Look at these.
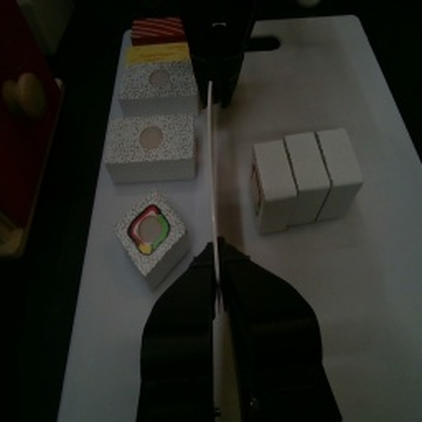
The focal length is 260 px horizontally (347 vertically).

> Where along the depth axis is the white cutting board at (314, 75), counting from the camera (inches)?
10.3 inches.
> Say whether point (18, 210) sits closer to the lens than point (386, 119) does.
Yes.
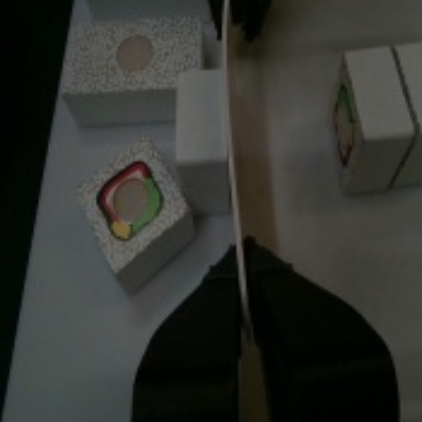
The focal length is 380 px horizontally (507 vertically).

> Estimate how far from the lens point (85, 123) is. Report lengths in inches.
8.1 inches.
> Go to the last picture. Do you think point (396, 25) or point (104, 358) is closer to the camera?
Point (104, 358).
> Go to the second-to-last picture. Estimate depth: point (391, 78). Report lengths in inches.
10.3 inches.
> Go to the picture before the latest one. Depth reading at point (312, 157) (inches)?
6.8 inches.
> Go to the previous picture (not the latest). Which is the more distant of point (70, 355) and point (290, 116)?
Point (290, 116).
